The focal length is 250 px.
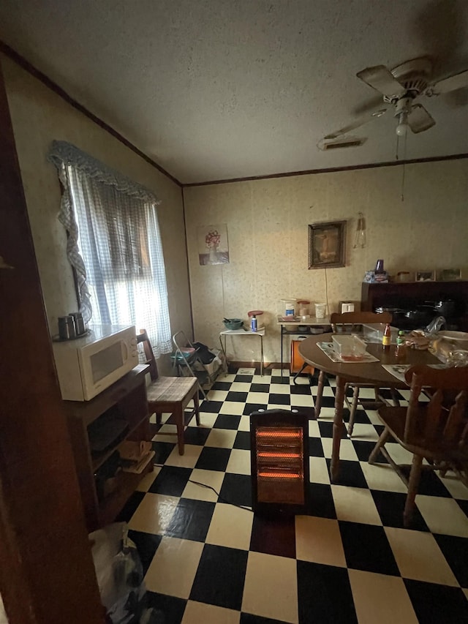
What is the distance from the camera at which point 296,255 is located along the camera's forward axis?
10.4 ft

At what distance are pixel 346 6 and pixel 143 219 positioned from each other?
1846 millimetres

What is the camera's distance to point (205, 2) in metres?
1.03

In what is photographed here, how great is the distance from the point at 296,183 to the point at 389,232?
4.06 feet

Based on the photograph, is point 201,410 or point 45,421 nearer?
point 45,421

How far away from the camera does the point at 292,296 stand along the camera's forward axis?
3.26 meters

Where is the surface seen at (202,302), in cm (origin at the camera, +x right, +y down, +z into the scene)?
(-43, -13, 346)

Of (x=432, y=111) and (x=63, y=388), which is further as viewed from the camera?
(x=432, y=111)

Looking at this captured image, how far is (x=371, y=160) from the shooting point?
274cm

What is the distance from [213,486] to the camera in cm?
157

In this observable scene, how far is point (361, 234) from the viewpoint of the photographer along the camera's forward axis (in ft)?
9.84

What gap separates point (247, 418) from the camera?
7.45 feet

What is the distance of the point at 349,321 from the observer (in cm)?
223

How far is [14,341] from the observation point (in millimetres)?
403

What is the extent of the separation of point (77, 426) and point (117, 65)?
5.96ft

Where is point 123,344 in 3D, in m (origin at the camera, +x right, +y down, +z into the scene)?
(-0.66, 0.19, 1.49)

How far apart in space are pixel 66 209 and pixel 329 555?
228 cm

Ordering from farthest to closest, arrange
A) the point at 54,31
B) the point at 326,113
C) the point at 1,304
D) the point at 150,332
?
1. the point at 150,332
2. the point at 326,113
3. the point at 54,31
4. the point at 1,304

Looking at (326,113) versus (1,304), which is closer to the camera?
(1,304)

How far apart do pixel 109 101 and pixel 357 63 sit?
58.3 inches

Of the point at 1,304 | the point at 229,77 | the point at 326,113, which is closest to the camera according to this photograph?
the point at 1,304

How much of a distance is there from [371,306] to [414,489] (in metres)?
1.95

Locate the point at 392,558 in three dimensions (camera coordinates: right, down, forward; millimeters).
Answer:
(725, 1128, 1149)
